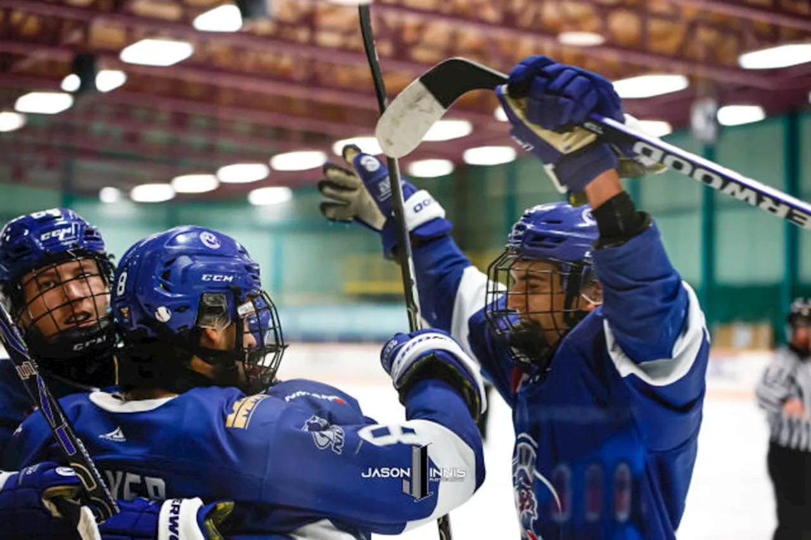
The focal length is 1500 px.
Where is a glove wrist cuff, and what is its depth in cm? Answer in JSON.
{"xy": [417, 221], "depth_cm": 323.8}
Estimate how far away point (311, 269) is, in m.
3.294
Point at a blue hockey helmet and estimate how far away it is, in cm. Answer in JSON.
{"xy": [191, 305], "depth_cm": 259.3}
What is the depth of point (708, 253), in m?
3.651
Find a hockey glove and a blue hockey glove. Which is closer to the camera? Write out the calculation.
Hockey glove: pixel (559, 118), depth ≈ 242.9 cm
Blue hockey glove: pixel (376, 200), depth ≈ 322.5 cm
Depths: 242.9 < 322.5
Closer to the camera: hockey glove
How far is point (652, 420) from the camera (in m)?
2.728
